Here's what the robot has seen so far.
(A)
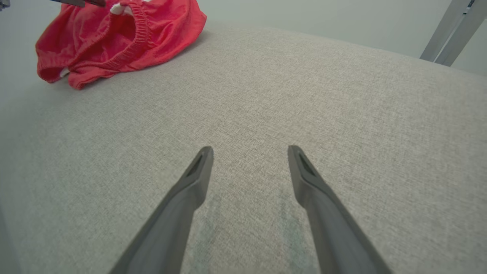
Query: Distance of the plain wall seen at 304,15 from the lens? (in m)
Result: 0.593 m
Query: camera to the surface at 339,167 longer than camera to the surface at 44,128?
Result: no
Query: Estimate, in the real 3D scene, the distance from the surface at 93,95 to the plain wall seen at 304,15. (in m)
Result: 0.623 m
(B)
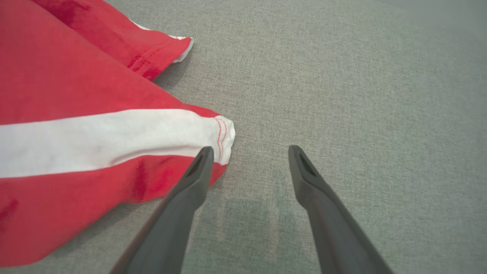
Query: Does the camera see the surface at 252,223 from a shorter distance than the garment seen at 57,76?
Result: no
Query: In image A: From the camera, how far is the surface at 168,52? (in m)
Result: 0.280 m
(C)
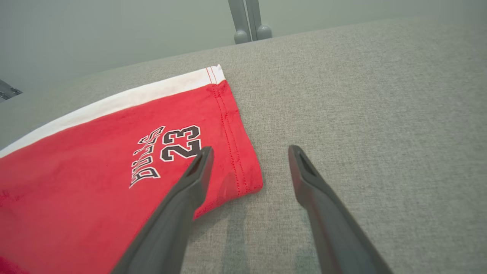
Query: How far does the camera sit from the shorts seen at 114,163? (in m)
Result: 0.159 m
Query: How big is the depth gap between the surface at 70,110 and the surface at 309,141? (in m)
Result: 0.107 m
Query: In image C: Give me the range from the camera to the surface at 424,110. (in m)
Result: 0.154 m
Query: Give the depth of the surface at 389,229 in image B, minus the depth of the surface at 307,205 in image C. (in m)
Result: 0.070 m
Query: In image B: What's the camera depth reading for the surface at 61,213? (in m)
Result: 0.103 m
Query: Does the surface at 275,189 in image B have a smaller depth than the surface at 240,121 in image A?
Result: yes
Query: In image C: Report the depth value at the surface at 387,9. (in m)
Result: 0.468 m
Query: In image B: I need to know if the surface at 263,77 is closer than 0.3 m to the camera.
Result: yes
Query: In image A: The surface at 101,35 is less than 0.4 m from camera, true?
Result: yes
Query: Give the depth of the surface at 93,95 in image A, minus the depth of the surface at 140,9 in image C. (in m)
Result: -0.241 m
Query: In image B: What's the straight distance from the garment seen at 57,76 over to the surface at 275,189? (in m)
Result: 0.157 m
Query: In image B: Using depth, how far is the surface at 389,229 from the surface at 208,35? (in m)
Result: 0.241 m
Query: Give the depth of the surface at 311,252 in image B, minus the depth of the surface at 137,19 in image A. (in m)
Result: -0.100 m
